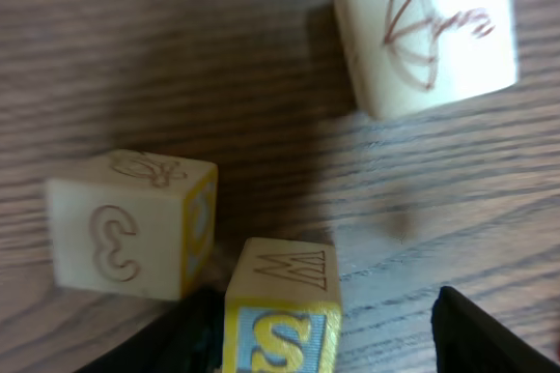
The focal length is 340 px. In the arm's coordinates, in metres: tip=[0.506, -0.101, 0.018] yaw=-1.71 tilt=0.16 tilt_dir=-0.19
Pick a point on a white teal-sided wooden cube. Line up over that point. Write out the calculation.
White teal-sided wooden cube: pixel (133, 198)
Spot straight below the gripper: (316, 306)
Error right in the picture ≈ -0.042 m
Error up in the picture ≈ 0.034 m
Picture right, in the arm's axes = (cos(yaw), sin(yaw)) = (cos(-1.71), sin(-1.71)) = (-0.139, -0.990)
Picture up, in the arm's axes = (-sin(yaw), cos(yaw)) = (0.990, -0.139)
Move = error right × picture right + error up × picture up = -0.042 × (-0.139, -0.990) + 0.034 × (0.990, -0.139) = (0.039, 0.037) m
Goal = tip + move = (0.506, -0.101) + (0.039, 0.037) = (0.545, -0.064) m
Length of the move = √(0.039² + 0.037²) = 0.054 m
Lined up before moving (within 0.02 m)? 0.054 ≥ 0.02, so no
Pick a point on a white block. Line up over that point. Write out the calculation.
White block: pixel (429, 48)
Spot straight below the gripper: (316, 306)
Error right in the picture ≈ 0.022 m
Error up in the picture ≈ 0.067 m
Picture right, in the arm's axes = (cos(yaw), sin(yaw)) = (cos(-1.71), sin(-1.71)) = (-0.139, -0.990)
Picture up, in the arm's axes = (-sin(yaw), cos(yaw)) = (0.990, -0.139)
Move = error right × picture right + error up × picture up = 0.022 × (-0.139, -0.990) + 0.067 × (0.990, -0.139) = (0.063, -0.031) m
Goal = tip + move = (0.506, -0.101) + (0.063, -0.031) = (0.569, -0.132) m
Length of the move = √(0.063² + (-0.031)²) = 0.070 m
Lined up before moving (within 0.02 m)? 0.070 ≥ 0.02, so no
